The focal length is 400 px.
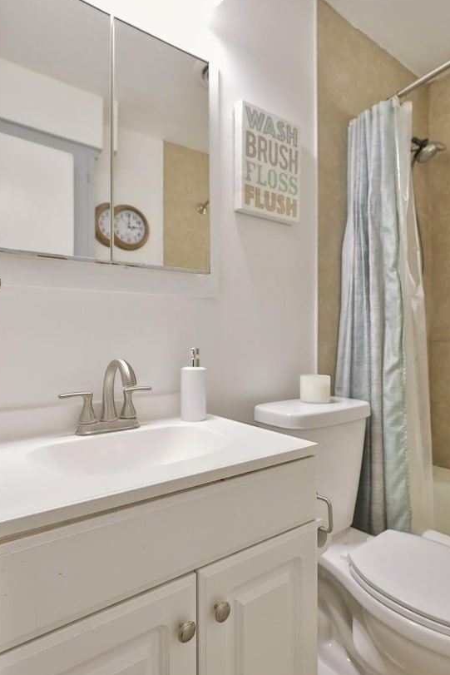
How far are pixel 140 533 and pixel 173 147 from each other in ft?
3.25

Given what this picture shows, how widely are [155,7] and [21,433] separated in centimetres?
118

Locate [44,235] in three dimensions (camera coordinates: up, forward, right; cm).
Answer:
(23, 93, -41)

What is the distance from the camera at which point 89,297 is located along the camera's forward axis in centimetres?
100

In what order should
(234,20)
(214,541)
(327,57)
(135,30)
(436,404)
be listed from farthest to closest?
(436,404) → (327,57) → (234,20) → (135,30) → (214,541)

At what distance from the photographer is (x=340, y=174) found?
162 cm

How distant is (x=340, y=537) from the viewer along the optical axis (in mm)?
1269

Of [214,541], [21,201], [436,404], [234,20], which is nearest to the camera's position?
[214,541]

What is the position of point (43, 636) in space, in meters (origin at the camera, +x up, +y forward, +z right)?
(-0.39, 0.51, -0.23)

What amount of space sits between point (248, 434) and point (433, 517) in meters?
1.07

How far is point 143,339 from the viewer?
1.09 m

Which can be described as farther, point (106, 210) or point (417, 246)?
point (417, 246)

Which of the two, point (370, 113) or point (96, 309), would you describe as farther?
point (370, 113)

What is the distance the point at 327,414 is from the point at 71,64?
44.0 inches

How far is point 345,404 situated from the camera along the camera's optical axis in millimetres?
1299

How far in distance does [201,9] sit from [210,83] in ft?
0.65

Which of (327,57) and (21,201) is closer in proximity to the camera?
(21,201)

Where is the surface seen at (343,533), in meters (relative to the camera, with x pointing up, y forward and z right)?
(-0.64, 1.29, 0.38)

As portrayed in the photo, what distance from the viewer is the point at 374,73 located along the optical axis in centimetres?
177

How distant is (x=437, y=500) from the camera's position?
67.9 inches

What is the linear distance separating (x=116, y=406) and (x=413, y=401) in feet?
3.36

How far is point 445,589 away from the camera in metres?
0.91

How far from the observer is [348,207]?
63.3 inches
